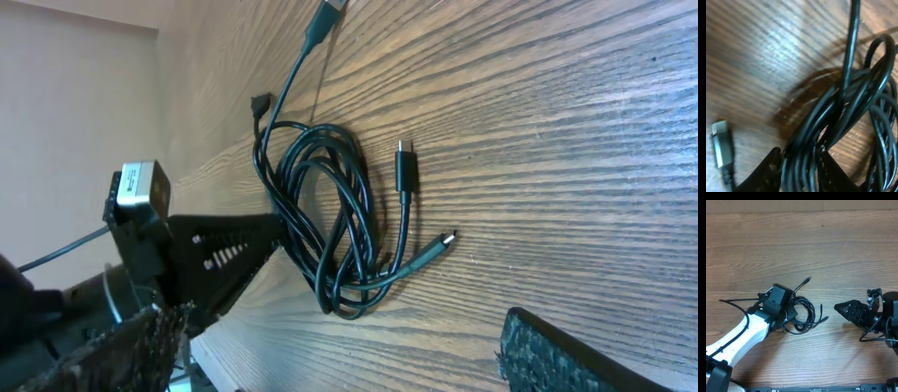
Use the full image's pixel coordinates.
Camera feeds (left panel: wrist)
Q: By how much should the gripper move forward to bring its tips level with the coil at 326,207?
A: 183 mm
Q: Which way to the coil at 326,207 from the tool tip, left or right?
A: left
